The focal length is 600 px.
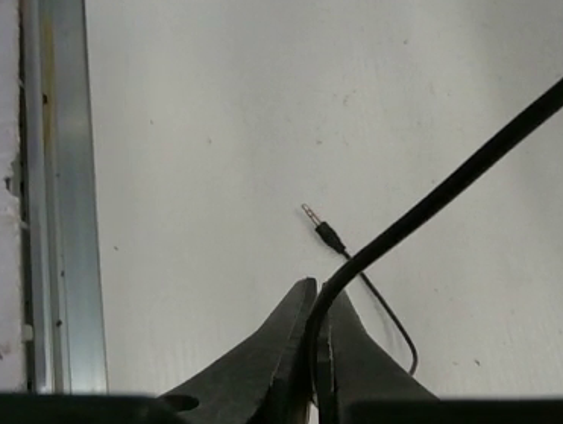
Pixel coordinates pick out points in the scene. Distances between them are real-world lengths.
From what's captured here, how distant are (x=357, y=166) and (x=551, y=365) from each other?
6.16 inches

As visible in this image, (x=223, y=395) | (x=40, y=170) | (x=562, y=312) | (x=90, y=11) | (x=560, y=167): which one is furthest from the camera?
(x=90, y=11)

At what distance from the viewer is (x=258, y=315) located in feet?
1.080

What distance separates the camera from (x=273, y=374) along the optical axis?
88 mm

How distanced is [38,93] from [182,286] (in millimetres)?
160

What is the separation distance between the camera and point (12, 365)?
1.084 ft

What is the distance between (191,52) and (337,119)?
10.4 centimetres

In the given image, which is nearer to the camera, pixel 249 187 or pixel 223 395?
pixel 223 395

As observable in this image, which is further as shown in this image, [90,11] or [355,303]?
[90,11]

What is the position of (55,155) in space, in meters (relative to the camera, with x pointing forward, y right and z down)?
(0.377, -0.136, -0.034)

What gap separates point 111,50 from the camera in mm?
394

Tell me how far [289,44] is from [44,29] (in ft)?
0.531

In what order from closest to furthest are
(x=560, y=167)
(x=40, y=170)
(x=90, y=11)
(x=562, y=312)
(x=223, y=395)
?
(x=223, y=395), (x=562, y=312), (x=560, y=167), (x=40, y=170), (x=90, y=11)

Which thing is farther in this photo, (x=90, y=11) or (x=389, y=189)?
(x=90, y=11)

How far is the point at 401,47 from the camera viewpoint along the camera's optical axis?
14.87 inches

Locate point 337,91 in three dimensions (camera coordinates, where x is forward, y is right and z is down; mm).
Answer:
(371, 35, -74)

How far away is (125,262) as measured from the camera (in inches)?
13.62

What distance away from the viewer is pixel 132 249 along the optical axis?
1.142 ft

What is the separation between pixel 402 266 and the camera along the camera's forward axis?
0.330m

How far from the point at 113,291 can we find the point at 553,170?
26.5 centimetres

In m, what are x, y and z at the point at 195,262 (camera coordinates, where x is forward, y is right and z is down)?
(0.342, -0.048, 0.029)

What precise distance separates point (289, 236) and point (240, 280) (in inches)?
1.46

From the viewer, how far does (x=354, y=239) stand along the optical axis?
33.8 centimetres
